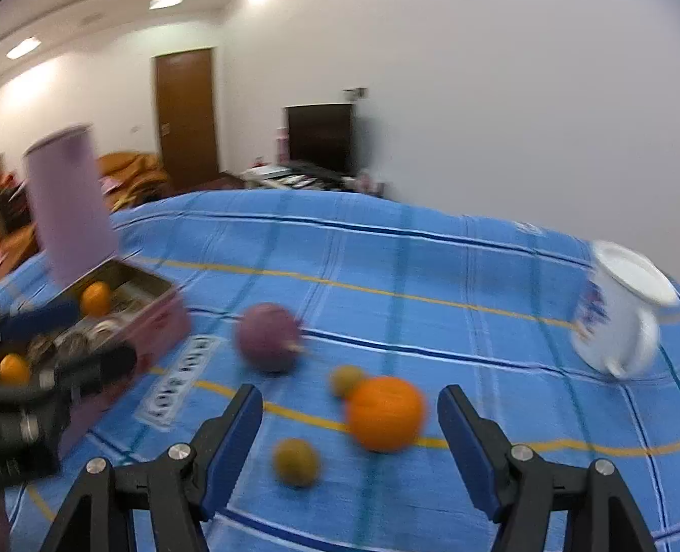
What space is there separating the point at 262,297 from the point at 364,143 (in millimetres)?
1688

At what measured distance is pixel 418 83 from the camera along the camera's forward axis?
130.0 cm

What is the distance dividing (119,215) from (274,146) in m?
2.496

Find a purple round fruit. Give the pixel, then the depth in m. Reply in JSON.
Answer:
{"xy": [269, 345], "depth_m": 0.199}

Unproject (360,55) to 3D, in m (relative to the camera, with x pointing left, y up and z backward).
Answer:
(-0.111, 1.338, -1.518)

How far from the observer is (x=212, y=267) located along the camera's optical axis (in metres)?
0.356

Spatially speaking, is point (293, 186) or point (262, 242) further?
point (293, 186)

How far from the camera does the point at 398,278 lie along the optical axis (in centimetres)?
33.0

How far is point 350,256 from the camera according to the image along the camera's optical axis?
0.348 metres

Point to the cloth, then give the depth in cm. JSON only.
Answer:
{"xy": [446, 274], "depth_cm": 32.0}

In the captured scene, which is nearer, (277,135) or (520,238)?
(520,238)

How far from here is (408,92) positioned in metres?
1.369

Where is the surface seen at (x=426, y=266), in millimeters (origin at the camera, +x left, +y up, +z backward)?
(-93, 11, -327)

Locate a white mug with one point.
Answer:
(618, 314)

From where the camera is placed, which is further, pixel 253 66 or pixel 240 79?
pixel 240 79

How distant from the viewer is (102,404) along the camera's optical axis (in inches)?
6.75

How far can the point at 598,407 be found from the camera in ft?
0.549

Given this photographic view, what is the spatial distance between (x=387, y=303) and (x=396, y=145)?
1493 millimetres

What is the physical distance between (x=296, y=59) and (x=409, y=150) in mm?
1393

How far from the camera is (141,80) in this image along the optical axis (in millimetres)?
2903
